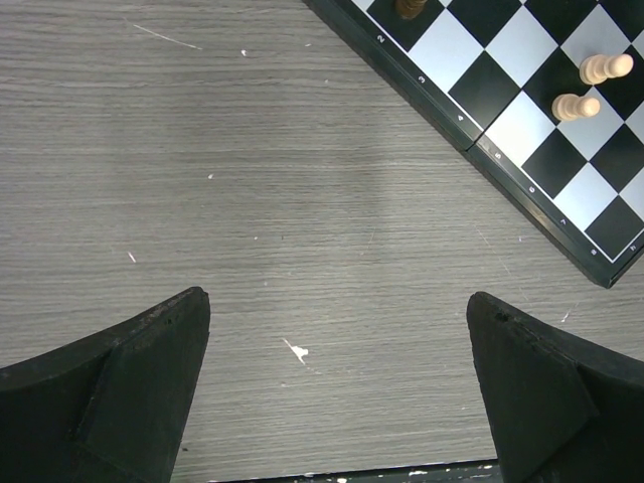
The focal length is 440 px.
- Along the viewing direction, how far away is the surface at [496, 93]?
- 246 mm
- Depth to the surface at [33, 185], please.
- 256 mm
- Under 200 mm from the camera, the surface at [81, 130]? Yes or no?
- no
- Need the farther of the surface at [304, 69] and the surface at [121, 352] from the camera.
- the surface at [304, 69]
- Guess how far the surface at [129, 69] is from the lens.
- 245 mm
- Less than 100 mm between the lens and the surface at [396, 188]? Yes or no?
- no
